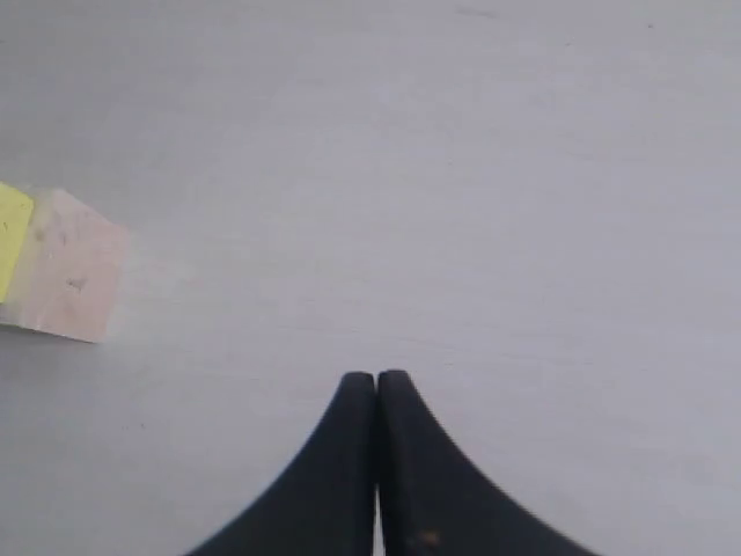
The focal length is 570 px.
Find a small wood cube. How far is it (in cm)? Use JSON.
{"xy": [67, 269], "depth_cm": 34.1}
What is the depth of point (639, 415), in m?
0.337
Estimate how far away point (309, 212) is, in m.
0.395
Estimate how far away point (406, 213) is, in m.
0.386
